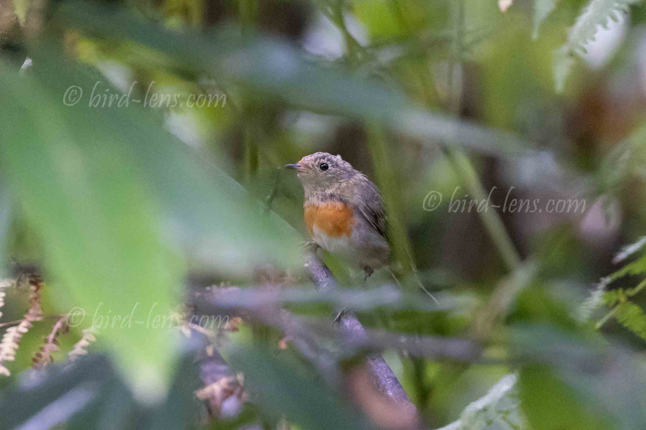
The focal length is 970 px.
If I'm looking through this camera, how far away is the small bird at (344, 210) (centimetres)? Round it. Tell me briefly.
63 cm from the camera.
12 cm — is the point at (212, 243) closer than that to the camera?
No.
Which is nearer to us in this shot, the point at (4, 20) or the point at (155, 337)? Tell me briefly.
The point at (155, 337) is nearer.
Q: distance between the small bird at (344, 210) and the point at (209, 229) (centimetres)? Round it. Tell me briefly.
Just about 34 cm.
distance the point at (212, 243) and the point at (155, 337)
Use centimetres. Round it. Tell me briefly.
That's roughly 3 cm.
